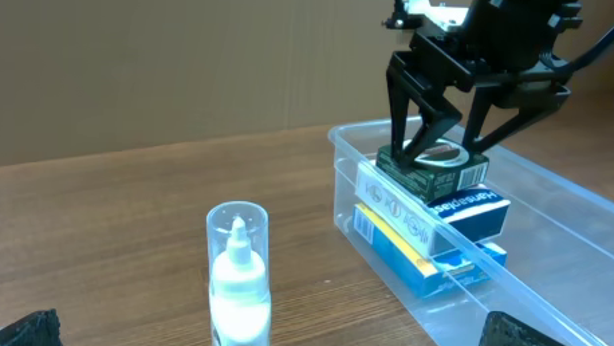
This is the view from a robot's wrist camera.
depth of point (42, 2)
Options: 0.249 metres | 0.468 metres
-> 0.468 metres
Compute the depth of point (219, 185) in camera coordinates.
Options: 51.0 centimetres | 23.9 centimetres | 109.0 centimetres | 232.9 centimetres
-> 51.0 centimetres
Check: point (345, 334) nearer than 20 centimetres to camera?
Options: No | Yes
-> No
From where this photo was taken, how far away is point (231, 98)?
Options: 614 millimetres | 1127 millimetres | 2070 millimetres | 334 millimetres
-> 614 millimetres
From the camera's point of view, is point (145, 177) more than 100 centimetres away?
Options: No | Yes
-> No
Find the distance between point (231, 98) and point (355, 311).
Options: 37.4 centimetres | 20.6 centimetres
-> 37.4 centimetres
